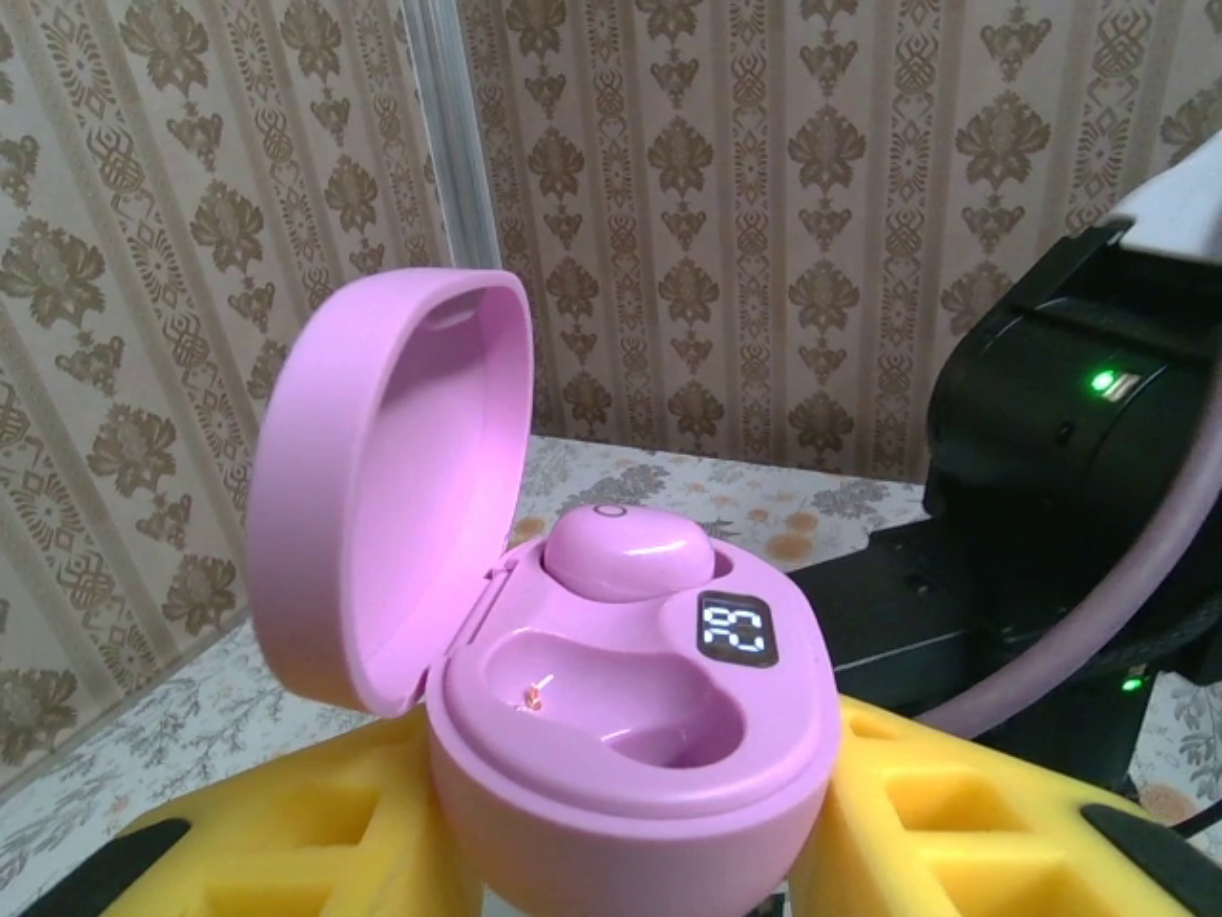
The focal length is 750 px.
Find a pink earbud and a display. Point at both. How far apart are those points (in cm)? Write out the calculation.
Pink earbud: pixel (604, 553), depth ≈ 8.7 cm
Display: pixel (736, 635), depth ≈ 7.9 cm
Gap in the image plane ≈ 1.6 cm
Depth gap = 8.7 - 7.9 = 0.8 cm
Straight-line distance = √(gap in the image plane² + depth gap²) = √(1.6² + 0.8²) = 1.8 cm
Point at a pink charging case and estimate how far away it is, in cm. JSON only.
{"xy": [621, 677], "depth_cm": 7.4}
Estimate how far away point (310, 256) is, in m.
0.685
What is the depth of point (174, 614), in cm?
60.7
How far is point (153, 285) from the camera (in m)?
0.561
